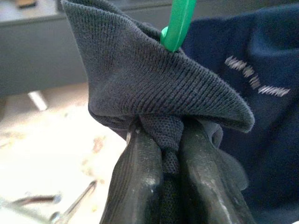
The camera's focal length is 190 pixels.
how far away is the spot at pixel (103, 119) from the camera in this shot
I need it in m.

I'd say 0.107 m.

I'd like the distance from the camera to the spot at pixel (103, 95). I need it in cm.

I'd estimate 8.9 cm.

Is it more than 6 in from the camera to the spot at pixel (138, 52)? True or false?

false

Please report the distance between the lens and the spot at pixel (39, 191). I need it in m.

0.781 m from the camera.

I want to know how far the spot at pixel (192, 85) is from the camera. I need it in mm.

I'd estimate 63 mm.

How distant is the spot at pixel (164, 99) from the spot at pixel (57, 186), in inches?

I'd say 35.2 in.

